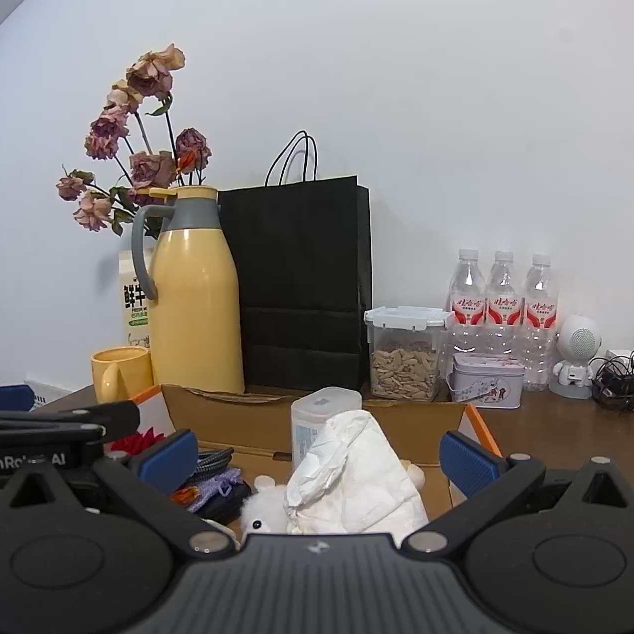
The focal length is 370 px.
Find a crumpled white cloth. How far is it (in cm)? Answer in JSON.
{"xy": [355, 474], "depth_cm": 20.7}
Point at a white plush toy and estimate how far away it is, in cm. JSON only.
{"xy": [264, 509], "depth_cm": 22.3}
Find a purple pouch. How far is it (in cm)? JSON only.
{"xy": [214, 484], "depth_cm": 26.1}
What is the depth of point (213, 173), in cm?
67.6
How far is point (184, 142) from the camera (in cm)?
48.7
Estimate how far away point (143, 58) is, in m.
0.35
